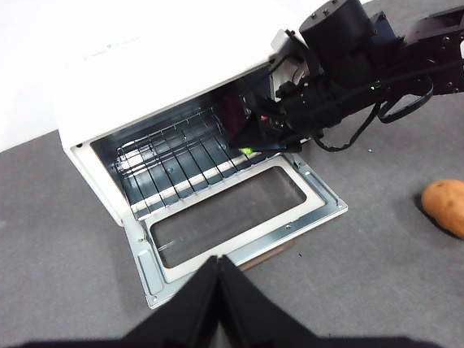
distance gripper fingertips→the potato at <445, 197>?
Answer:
448 millimeters.
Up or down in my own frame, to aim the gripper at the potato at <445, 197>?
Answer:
Down.
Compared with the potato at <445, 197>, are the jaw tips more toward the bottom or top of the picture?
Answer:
Bottom.
